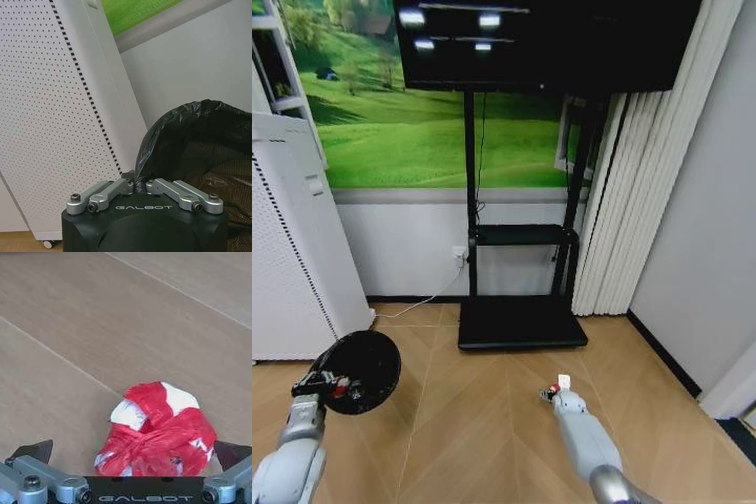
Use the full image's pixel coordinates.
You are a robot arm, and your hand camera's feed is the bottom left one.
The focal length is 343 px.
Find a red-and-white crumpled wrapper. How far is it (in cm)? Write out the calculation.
Pixel: (156, 434)
Endpoints: (110, 428), (214, 428)
Apparent size = 214 - 110 = 104 px
Actual size ≈ 7.4 cm
Depth = focal length * actual size / apparent size = 343 * 7.4 / 104 = 24.4 cm
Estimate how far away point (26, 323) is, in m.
0.317
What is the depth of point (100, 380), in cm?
28.9
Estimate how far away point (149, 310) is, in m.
0.338
